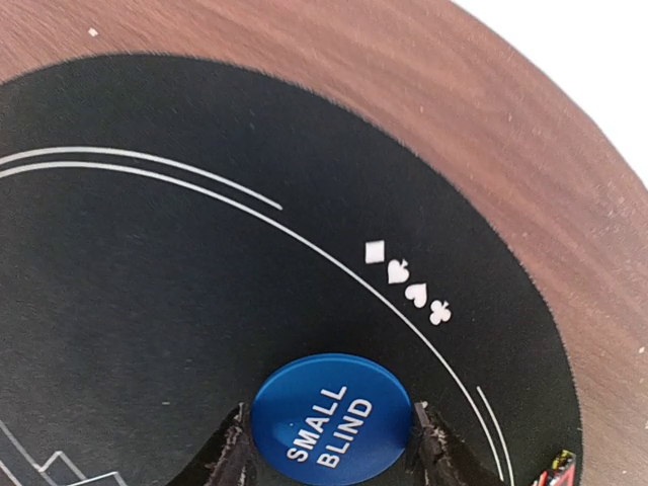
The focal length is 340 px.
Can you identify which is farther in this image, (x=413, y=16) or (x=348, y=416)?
(x=413, y=16)

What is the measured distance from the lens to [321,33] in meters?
0.132

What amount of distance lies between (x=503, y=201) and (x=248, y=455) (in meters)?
0.133

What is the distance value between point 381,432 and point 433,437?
0.022m

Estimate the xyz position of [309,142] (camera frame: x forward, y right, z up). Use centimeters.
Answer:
(12.1, -0.7, 3.5)

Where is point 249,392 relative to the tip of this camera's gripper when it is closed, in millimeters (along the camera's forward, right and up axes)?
(12, -28, 5)

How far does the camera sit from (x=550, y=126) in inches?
5.79

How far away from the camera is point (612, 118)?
0.493 feet

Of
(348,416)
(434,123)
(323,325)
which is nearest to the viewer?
(348,416)

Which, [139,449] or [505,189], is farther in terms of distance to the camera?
[505,189]

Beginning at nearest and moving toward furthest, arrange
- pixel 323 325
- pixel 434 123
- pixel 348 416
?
pixel 348 416, pixel 323 325, pixel 434 123

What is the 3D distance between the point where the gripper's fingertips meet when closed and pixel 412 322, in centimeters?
4.5

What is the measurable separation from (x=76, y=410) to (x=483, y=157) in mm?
191

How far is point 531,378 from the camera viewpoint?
0.397 feet

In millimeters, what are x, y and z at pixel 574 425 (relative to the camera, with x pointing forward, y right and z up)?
(121, 120, -91)

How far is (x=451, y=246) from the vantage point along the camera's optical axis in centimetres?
12.3

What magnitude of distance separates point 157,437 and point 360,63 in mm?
165

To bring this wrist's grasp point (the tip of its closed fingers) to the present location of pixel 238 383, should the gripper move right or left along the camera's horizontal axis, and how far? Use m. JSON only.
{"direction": "left", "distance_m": 0.031}

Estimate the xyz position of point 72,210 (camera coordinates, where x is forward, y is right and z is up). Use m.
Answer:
(0.102, -0.095, 0.011)

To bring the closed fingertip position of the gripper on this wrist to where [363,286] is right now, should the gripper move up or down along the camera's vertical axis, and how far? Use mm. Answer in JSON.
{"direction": "up", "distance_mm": 39}

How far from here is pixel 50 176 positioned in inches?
4.01

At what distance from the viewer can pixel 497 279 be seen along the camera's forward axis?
12.5 centimetres

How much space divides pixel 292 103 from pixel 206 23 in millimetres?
60

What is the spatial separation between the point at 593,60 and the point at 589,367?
0.163 meters

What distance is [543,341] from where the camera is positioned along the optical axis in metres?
0.124

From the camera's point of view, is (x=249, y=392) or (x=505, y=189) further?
(x=505, y=189)

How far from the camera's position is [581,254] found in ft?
0.453
